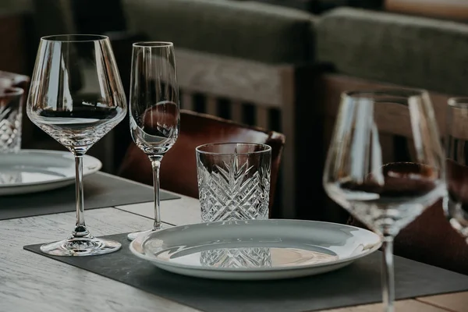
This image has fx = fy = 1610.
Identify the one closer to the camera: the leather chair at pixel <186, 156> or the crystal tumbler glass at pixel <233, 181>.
the crystal tumbler glass
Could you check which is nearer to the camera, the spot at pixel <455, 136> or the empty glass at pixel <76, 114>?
the spot at pixel <455, 136>
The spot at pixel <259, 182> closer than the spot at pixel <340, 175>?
no
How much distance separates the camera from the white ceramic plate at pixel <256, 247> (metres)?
1.76 m
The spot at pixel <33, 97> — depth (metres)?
1.78 m
